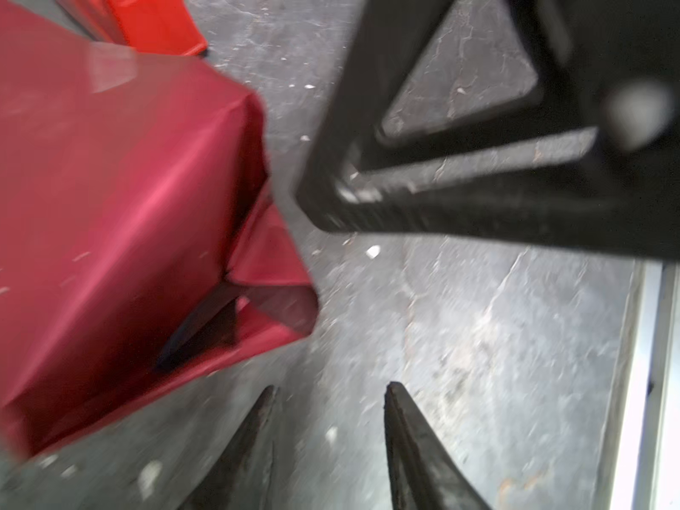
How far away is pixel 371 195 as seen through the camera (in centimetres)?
6.6

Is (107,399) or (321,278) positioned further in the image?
(321,278)

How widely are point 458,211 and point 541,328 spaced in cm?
16.1

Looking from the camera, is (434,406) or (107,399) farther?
(434,406)

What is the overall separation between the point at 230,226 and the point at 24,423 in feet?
0.29

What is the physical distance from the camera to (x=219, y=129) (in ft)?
0.36

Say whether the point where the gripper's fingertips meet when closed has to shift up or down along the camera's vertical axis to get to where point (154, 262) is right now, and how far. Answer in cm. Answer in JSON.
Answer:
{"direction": "up", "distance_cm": 4.4}

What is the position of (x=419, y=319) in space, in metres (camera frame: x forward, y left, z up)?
(0.174, -0.047, -0.036)

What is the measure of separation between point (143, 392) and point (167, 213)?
2.67 inches

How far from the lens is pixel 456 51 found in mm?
255

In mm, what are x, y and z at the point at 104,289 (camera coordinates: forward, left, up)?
(91, 77, -10)

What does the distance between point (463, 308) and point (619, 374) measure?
0.09 metres

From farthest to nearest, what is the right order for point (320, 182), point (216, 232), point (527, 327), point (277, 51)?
point (277, 51)
point (527, 327)
point (216, 232)
point (320, 182)

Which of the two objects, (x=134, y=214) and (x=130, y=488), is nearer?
(x=134, y=214)

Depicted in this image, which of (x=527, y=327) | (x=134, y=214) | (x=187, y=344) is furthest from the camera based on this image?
(x=527, y=327)

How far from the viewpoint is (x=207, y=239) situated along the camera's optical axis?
0.412 ft

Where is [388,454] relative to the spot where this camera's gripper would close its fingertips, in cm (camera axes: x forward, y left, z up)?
(-0.9, -1.7, -0.8)

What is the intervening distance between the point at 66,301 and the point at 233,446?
67 millimetres

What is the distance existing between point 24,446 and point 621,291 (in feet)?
0.96

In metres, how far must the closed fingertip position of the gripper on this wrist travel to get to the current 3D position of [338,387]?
0.07

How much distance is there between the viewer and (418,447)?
66 mm

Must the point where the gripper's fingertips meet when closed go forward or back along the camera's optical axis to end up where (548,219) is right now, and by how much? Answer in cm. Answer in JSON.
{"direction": "back", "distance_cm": 4.9}

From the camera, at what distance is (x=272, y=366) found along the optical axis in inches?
6.33

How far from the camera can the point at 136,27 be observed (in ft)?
0.61

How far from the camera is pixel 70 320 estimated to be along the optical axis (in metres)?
0.09

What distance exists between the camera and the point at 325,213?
75 millimetres

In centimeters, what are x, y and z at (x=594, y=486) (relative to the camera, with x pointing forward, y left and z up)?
(15.1, -12.8, -10.9)
